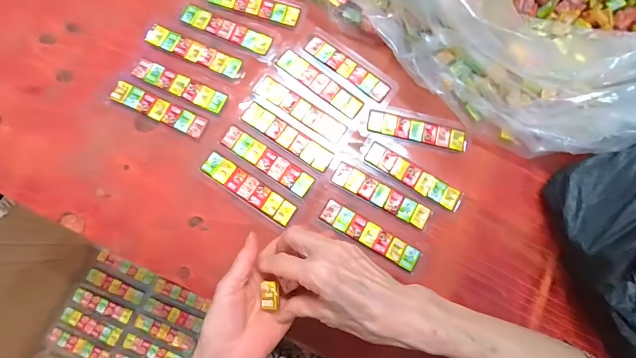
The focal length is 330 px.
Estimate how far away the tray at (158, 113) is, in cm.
39.8
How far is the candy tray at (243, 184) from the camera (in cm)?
38.3
